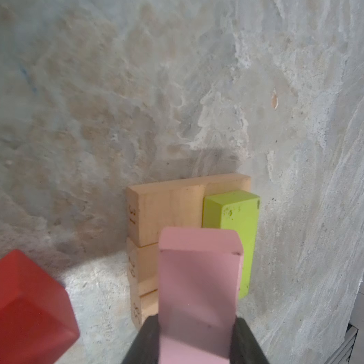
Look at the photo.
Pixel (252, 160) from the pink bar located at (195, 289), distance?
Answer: 4.1 inches
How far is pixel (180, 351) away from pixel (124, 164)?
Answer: 3.1 inches
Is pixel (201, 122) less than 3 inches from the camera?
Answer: no
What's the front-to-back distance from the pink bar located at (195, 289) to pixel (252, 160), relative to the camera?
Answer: 3.2 inches
